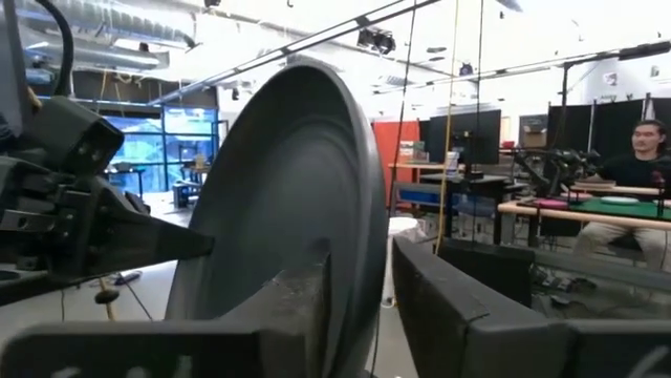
the spot at pixel (x=437, y=315) vs the spot at pixel (x=250, y=193) nearer camera: The spot at pixel (x=437, y=315)
the spot at pixel (x=425, y=89) ↔ the spot at pixel (x=484, y=137) distance: 99 in
depth of the spot at pixel (x=484, y=137): 108 in
estimated 3D distance, the spot at pixel (x=437, y=315) to the spot at pixel (x=38, y=169): 9 in
proximity winner the spot at pixel (x=38, y=169) vs the spot at pixel (x=370, y=167): The spot at pixel (x=370, y=167)
